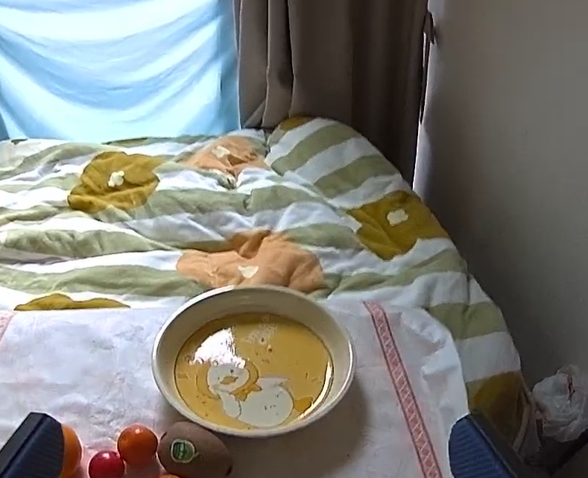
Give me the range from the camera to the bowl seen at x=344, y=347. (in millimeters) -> 455 mm
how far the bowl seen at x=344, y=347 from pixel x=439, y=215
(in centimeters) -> 108.9 cm
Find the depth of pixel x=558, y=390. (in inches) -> 29.6 in
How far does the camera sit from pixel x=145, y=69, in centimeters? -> 150.7 cm
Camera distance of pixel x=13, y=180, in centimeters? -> 114.5 cm
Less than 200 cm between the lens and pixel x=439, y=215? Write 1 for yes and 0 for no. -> 1
